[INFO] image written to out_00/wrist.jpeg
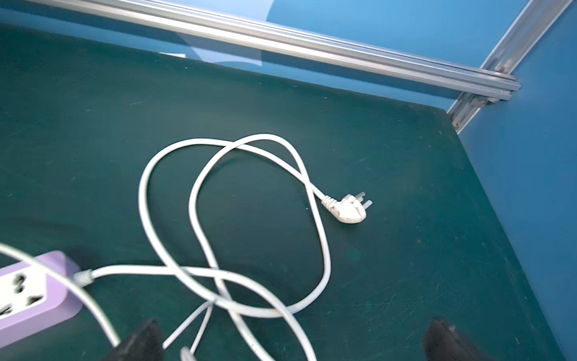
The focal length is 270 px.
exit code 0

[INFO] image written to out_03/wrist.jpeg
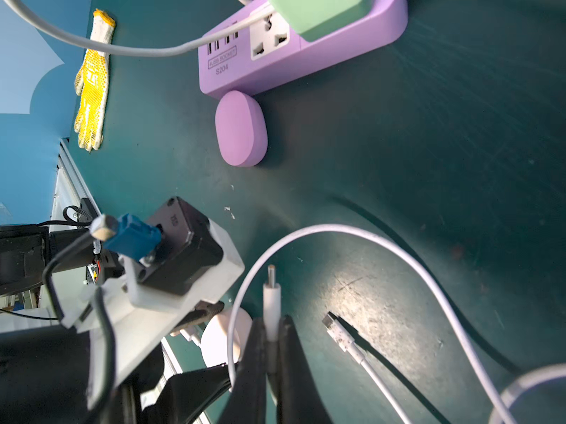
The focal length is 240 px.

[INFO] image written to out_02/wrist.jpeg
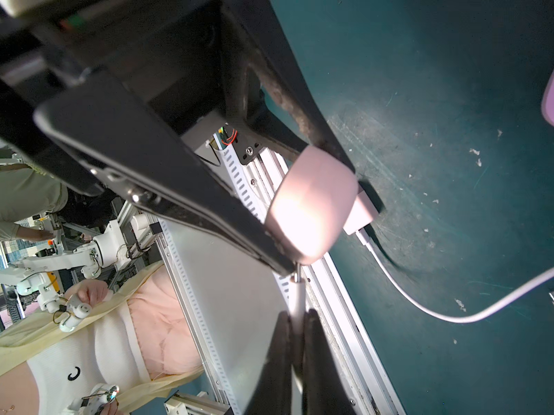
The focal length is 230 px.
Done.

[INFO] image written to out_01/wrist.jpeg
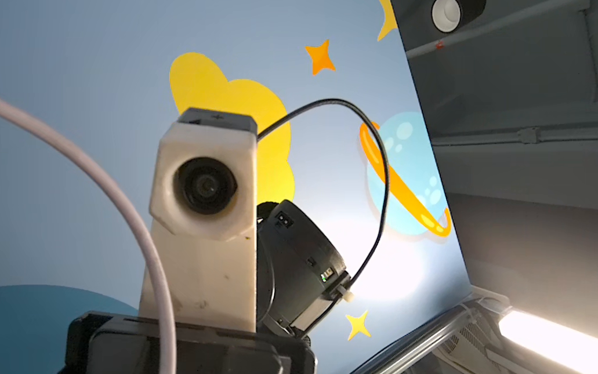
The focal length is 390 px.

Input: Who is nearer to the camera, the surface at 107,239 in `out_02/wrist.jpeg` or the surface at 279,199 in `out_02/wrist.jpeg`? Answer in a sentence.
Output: That would be the surface at 279,199 in `out_02/wrist.jpeg`.
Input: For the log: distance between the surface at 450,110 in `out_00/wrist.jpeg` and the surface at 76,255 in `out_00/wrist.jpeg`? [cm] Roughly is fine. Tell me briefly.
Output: Roughly 64 cm.
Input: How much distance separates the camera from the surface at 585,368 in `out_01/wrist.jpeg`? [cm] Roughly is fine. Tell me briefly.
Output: Estimated at 66 cm.
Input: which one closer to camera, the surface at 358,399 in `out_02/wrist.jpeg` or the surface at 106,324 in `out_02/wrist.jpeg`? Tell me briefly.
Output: the surface at 358,399 in `out_02/wrist.jpeg`
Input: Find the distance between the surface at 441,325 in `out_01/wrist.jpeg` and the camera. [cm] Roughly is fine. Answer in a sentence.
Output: It's about 83 cm away.
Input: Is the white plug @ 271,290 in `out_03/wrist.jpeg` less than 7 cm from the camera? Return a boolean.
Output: False
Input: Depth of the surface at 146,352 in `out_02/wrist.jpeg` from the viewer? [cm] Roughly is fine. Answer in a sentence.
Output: It's about 88 cm away.
